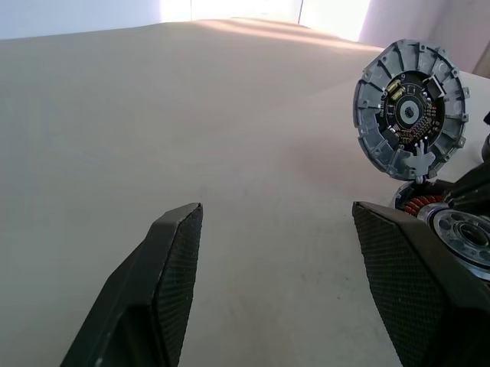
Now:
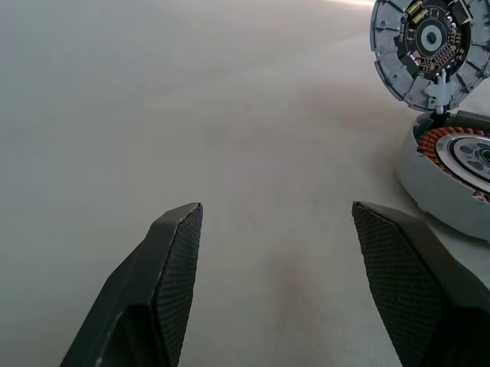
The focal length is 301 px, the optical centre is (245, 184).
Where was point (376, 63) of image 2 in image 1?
[359, 139]
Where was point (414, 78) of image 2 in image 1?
[395, 150]
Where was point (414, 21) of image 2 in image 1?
[393, 98]
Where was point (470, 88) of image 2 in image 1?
[446, 157]
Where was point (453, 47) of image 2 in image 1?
[429, 120]
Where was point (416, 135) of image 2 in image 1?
[397, 204]
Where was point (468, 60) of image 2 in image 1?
[444, 131]
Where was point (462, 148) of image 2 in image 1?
[440, 223]
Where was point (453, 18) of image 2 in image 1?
[428, 94]
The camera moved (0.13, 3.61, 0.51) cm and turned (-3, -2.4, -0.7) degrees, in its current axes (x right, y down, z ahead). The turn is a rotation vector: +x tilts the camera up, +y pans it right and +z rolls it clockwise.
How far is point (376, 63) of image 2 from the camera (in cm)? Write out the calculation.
Match in image 1: (359, 139)
Lens distortion: small
Corrected for the turn = (359, 139) rotated by (3, 2.4, 0.7) degrees = (375, 123)
Disparity in y = 123 - 63 = 60 px
Pixels from centre = 123 - 184 = -61 px
Depth = (focal length * move down - pixels from centre * move ahead) / disparity = (301 * 3.61 - (-61) * 0.51) / 60 = (1086.61 - (-31.11)) / 60 = 1117.72 / 60 = 18.6 cm
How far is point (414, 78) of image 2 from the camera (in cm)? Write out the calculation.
Match in image 1: (395, 150)
Lens distortion: small
Corrected for the turn = (395, 150) rotated by (3, 2.4, 0.7) degrees = (413, 135)
Disparity in y = 135 - 78 = 57 px
Pixels from centre = 135 - 184 = -49 px
Depth = (focal length * move down - pixels from centre * move ahead) / disparity = (301 * 3.61 - (-49) * 0.51) / 57 = (1086.61 - (-24.99)) / 57 = 1111.6 / 57 = 19.5 cm
